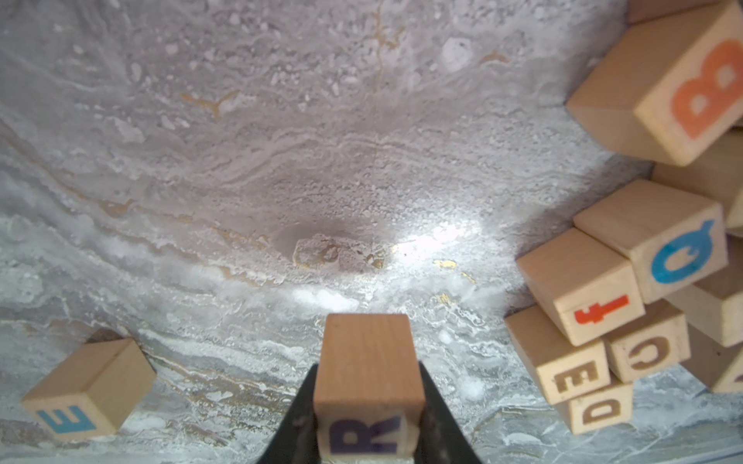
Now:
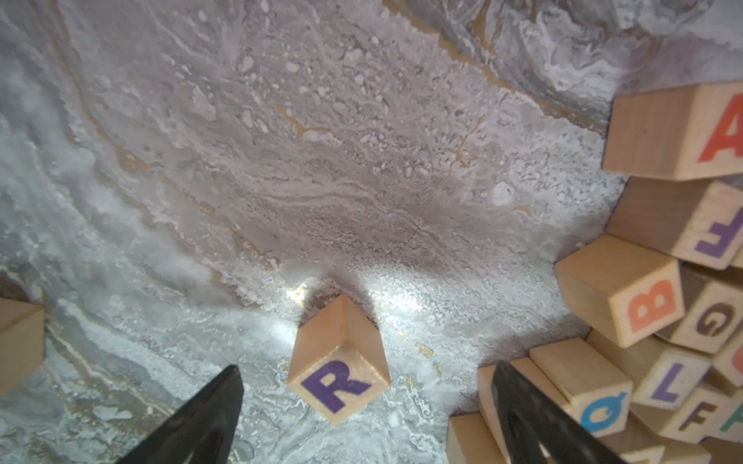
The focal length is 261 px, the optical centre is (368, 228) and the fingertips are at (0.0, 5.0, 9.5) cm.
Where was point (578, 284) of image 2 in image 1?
[601, 113]
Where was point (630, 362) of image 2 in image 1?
[714, 179]
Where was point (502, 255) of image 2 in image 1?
[489, 126]
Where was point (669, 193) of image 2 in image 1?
out of view
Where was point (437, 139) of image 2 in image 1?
[347, 34]
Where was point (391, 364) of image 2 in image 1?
[417, 288]
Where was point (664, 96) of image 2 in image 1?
out of view
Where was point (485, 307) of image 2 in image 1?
[495, 193]
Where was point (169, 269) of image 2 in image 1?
[190, 280]
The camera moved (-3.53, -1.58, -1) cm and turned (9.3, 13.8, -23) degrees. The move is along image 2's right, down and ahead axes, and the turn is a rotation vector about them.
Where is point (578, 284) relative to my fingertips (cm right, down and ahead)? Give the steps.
Same point in image 1: (601, 113)
Lens distortion: small
With the camera's turn undone = (601, 113) rotated by (-9.3, -13.8, 23) degrees = (516, 243)
Parallax in x = 516 − 578 = -62 px
Pixels from centre = 516 − 368 = 148 px
Depth = (focal length × move right − pixels from centre × move ahead) ÷ parallax = (261 × (-3.53) − 148 × (-1)) ÷ (-62) = (-921.33 − (-148)) ÷ (-62) = -773.33 ÷ (-62) = 12.5 cm
Right of the camera ≈ 10.1 cm
Down from the camera ≈ 2.5 cm
Offset = (right, down, depth) − fingertips = (10.1, 2.5, 12.5) − (0.0, 5.0, 9.5) = (10.1, -2.5, 3.0) cm
Would the fingertips close on that exact spot? no
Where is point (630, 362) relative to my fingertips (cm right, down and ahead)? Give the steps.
Same point in image 1: (714, 179)
Lens distortion: small
With the camera's turn undone = (714, 179) rotated by (-9.3, -13.8, 23) degrees = (573, 326)
Parallax in x = 573 − 630 = -57 px
Pixels from centre = 573 − 368 = 205 px
Depth = (focal length × move right − pixels from centre × move ahead) ÷ parallax = (261 × (-3.53) − 205 × (-1)) ÷ (-57) = (-921.33 − (-205)) ÷ (-57) = -716.33 ÷ (-57) = 12.6 cm
Right of the camera ≈ 12.7 cm
Down from the camera ≈ 6.1 cm
Offset = (right, down, depth) − fingertips = (12.7, 6.1, 12.6) − (0.0, 5.0, 9.5) = (12.7, 1.1, 3.1) cm
Would the fingertips close on that exact spot? no
